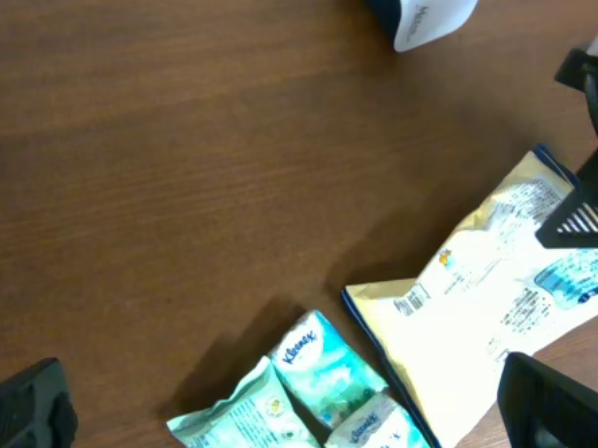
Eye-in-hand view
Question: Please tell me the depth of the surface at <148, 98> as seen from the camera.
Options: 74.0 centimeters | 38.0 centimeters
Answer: 38.0 centimeters

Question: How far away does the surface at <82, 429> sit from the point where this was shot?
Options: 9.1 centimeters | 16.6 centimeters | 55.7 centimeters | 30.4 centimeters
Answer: 30.4 centimeters

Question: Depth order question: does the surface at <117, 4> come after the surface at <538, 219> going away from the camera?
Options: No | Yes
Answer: Yes

